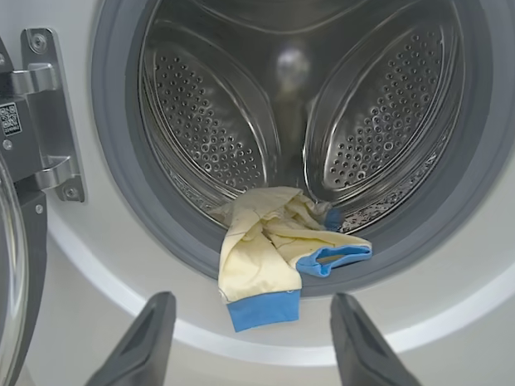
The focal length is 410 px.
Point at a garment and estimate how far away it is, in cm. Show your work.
Position in the image: (279, 245)
Edge pixels: (219, 265), (358, 238)
Size in pixels = √((358 - 219)² + (265 - 238)²) = 142 px
Real size ≈ 13.2 cm
Depth = focal length × real size / size in pixels = 410 × 13.2 / 142 = 38.1 cm
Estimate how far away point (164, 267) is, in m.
0.388
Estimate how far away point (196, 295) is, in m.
0.403
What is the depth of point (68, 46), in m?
0.290
